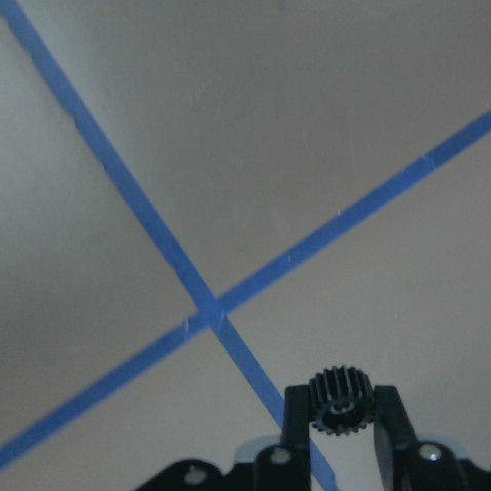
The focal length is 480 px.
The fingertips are 9 centimetres off the work surface.
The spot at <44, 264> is 0 centimetres above the work surface.
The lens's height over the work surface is 25 centimetres.
